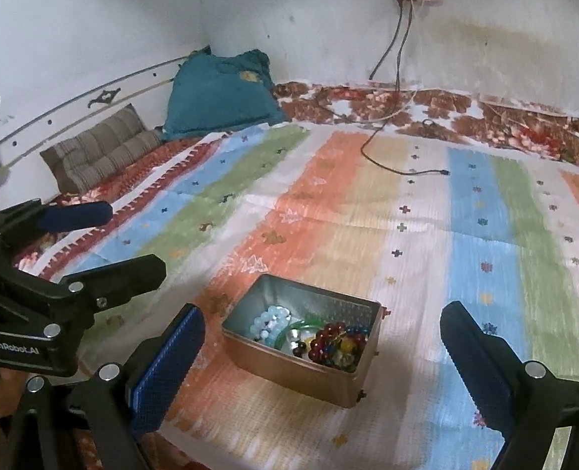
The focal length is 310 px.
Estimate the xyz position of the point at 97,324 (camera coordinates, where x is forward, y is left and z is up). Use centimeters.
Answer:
(35.5, 27.1, -12.4)

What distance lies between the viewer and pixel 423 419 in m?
0.23

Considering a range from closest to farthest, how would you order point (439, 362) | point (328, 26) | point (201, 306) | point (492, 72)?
point (439, 362), point (201, 306), point (492, 72), point (328, 26)

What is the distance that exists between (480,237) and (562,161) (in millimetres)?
554

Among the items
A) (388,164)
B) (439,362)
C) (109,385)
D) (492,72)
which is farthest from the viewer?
(492,72)

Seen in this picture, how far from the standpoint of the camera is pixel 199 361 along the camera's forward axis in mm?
318

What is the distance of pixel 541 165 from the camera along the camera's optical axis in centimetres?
59.6

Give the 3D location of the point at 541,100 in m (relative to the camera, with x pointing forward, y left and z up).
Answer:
(0.738, -0.881, 0.483)

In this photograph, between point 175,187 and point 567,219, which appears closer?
point 567,219

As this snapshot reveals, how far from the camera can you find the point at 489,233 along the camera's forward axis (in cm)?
42.4

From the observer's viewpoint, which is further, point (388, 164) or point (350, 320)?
point (388, 164)

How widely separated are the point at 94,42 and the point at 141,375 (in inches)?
47.17

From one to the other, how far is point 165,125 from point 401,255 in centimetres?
86.9

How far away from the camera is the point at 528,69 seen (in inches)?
27.62

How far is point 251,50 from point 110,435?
55.27 inches

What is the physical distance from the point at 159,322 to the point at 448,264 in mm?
399

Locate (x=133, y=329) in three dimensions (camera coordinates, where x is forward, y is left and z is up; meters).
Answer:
(0.352, 0.208, -0.122)

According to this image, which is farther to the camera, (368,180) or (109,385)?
(368,180)

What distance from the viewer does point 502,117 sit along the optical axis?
30.03 inches

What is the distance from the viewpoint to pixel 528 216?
448mm

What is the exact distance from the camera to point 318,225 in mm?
504

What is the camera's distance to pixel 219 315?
36.7cm

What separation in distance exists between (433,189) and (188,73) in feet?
3.43
